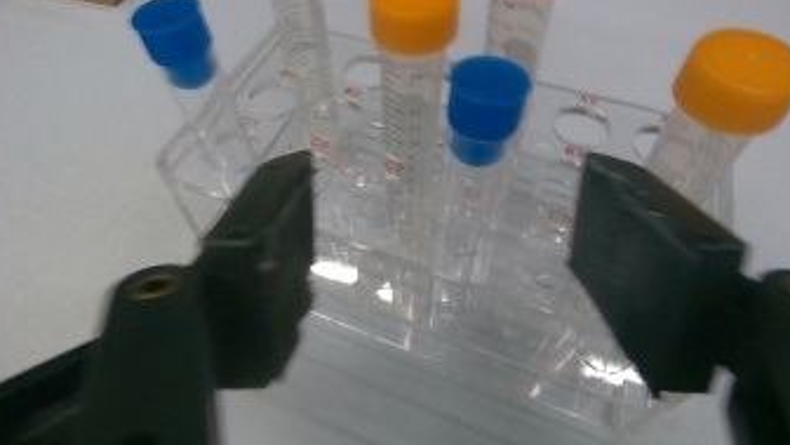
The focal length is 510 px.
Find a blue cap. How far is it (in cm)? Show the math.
Position in the image: (490, 81)
Edge pixels: (490, 57), (490, 163)
Size in the image = 163 - 57 = 106 px
True size ~ 2.2 cm
Distance = focal length * true size / size in the image = 510 * 2.2 / 106 = 10.6 cm
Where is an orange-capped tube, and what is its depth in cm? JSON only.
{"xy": [741, 78], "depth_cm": 9.4}
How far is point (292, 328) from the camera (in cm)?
8.3
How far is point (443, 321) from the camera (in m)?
0.188
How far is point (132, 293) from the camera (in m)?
0.064
